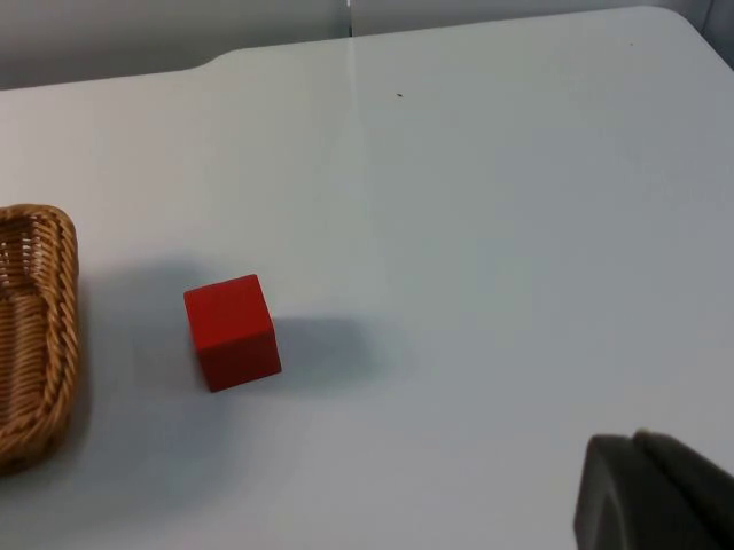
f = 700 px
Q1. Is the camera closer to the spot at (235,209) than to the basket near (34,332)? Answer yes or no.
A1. no

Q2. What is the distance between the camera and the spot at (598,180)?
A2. Its depth is about 58.8 cm.

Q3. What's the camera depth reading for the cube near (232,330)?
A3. The cube near (232,330) sits about 43.2 cm away.

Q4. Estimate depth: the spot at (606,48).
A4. 72.3 cm.

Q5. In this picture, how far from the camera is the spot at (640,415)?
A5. Maybe 44.0 cm.

